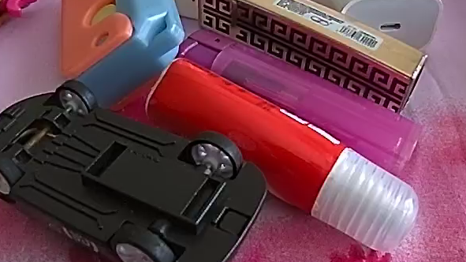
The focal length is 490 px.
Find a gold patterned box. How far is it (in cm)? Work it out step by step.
Position in the image: (254, 12)
Opposite edges: (294, 65), (320, 5)
Apparent span = √((320 − 294)² + (65 − 5)²) = 65 px
Actual span ≈ 2.1 cm
Distance = focal length × actual span / apparent span = 490 × 2.1 / 65 = 15.8 cm
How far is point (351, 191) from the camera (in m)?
0.116
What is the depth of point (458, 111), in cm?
14.7
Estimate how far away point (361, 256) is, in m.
0.115
